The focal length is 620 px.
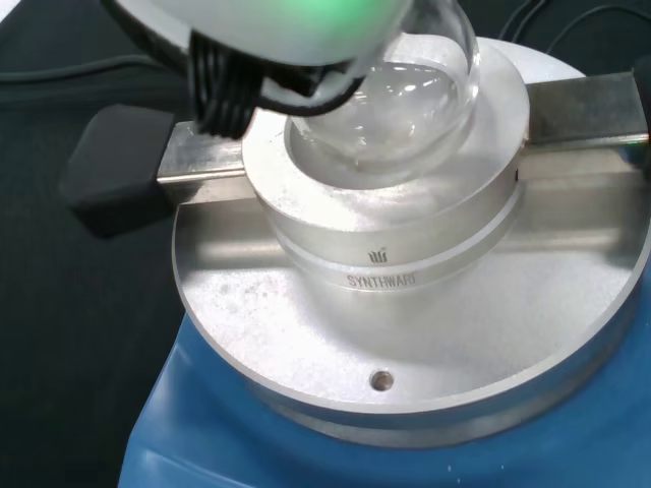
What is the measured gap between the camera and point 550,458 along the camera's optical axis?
6.51 inches

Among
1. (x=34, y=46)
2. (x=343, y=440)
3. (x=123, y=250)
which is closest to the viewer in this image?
(x=343, y=440)

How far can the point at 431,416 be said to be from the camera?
14.9 cm

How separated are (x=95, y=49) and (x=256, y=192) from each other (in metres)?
0.344

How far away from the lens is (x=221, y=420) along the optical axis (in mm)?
192

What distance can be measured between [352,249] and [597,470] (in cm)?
8.4

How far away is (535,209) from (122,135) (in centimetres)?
12.6

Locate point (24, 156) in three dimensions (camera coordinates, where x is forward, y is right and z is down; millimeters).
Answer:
(385, -186, -55)

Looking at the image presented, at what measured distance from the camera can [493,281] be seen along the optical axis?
0.536 feet

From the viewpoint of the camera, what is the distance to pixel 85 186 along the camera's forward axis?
18.5 cm

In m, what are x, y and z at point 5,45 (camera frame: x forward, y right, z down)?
(0.480, -0.247, -0.154)

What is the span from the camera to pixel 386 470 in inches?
6.80

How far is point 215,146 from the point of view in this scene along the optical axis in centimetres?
18.6

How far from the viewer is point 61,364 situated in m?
0.283

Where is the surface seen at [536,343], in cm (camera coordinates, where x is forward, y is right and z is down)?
(15.0, 5.0, 2.4)

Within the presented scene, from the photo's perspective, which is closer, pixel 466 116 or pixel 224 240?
pixel 466 116

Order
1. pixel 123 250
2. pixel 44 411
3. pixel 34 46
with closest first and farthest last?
pixel 44 411 < pixel 123 250 < pixel 34 46

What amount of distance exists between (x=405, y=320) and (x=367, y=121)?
52 millimetres

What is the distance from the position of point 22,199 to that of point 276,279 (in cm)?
24.4

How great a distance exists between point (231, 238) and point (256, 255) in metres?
0.012

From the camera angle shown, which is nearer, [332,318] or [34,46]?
[332,318]

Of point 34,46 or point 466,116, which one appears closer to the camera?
point 466,116

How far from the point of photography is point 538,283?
161 millimetres
